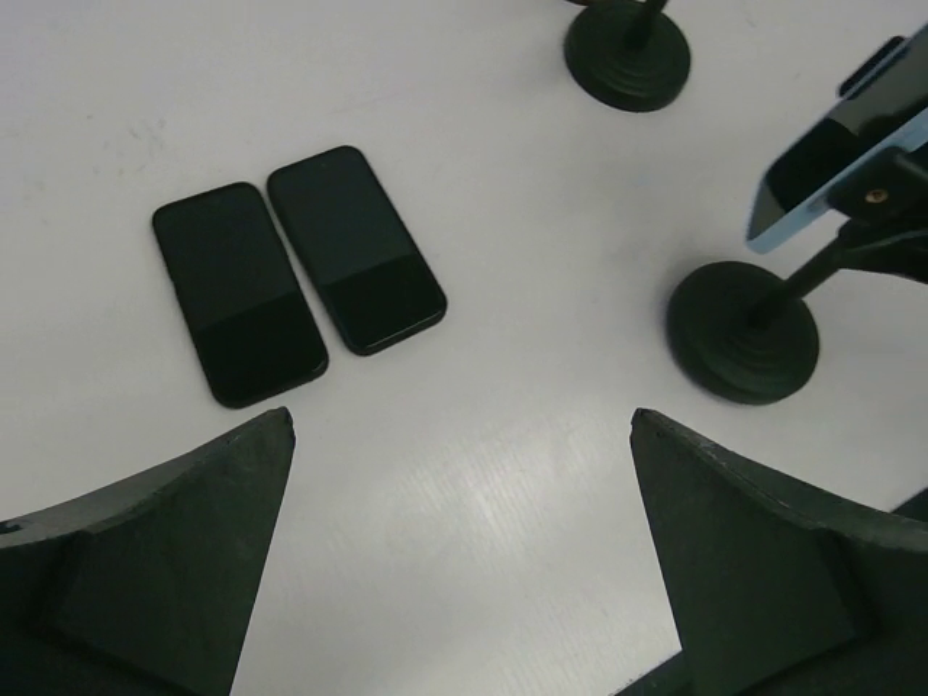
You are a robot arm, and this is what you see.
1. If the camera were level and pointing due south, would the small stand seen at x=743, y=334 be toward the west or east?
(A) west (B) east
A
2. Which half of the frame is the better place to drop a tool that must not touch the clamp stand seen at x=627, y=54, left or right?
(A) left (B) right
A
